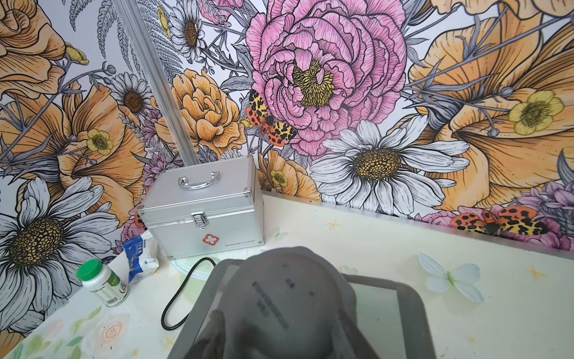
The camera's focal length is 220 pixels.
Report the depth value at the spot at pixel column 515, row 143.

Close to 41.5 centimetres.

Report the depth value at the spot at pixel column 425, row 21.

Close to 38.5 centimetres.

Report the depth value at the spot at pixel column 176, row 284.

Close to 48.4 centimetres.

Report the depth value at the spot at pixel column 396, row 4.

Close to 38.9 centimetres.

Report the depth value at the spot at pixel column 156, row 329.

Close to 41.3 centimetres.

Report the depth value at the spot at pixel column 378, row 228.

Close to 54.7 centimetres.

